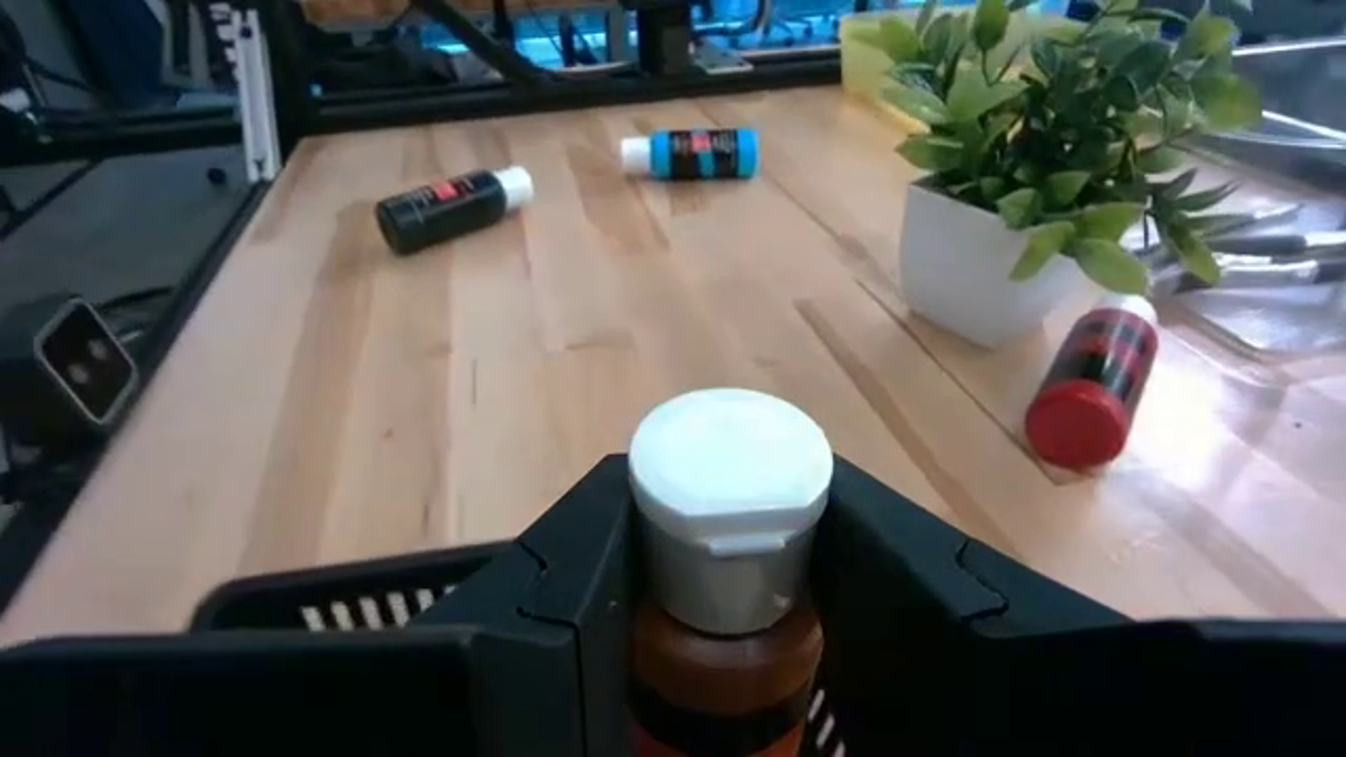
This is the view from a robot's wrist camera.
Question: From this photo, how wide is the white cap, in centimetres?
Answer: I'd estimate 2.3cm.

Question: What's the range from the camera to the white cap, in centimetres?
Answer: The white cap sits about 8.3cm away.

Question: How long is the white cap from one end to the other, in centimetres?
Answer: Somewhere around 3.4cm.

